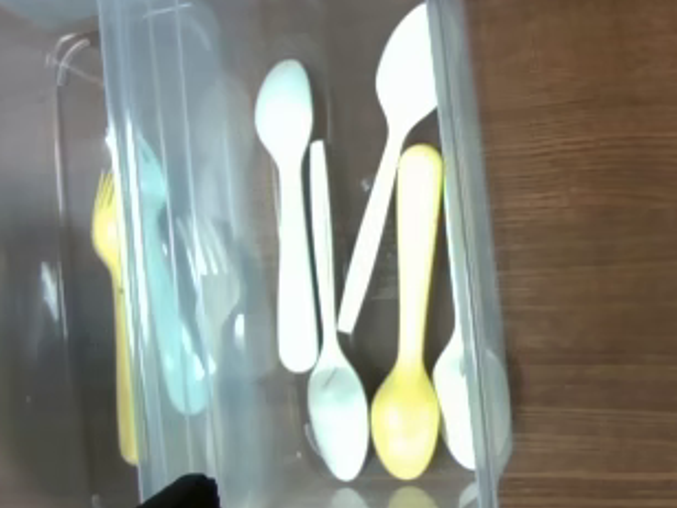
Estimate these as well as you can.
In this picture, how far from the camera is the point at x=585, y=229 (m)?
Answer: approx. 0.32 m
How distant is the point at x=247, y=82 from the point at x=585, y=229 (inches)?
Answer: approx. 8 in
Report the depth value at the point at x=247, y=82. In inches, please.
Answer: approx. 16 in
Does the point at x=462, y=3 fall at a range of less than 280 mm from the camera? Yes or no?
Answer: no
